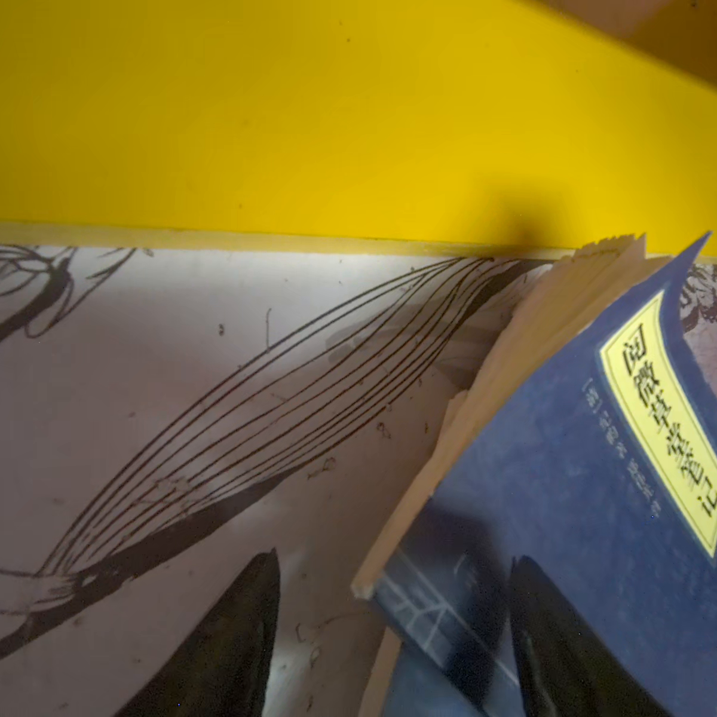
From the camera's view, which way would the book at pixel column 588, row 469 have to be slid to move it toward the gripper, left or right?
left
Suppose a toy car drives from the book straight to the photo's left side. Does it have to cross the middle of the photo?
yes
